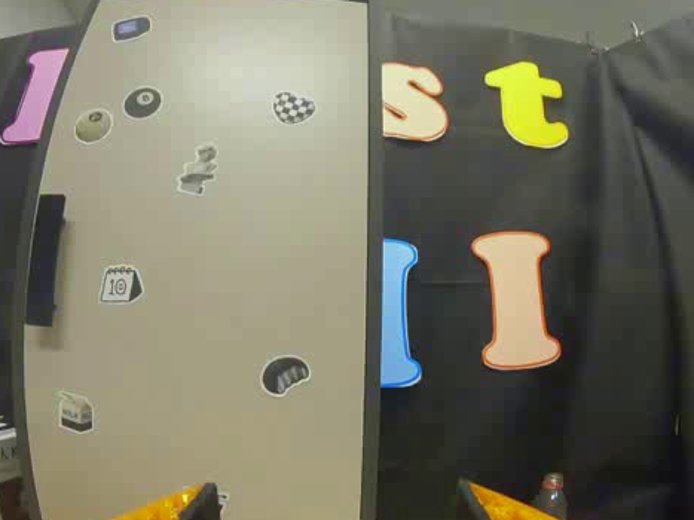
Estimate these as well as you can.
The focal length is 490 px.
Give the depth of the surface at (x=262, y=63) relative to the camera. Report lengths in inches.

20.7 inches

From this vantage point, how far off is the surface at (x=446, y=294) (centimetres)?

103.6 centimetres

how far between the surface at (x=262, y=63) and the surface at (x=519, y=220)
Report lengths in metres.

0.748 metres

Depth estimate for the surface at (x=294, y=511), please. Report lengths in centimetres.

43.1 centimetres

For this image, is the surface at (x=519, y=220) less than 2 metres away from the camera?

yes

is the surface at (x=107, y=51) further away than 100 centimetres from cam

no

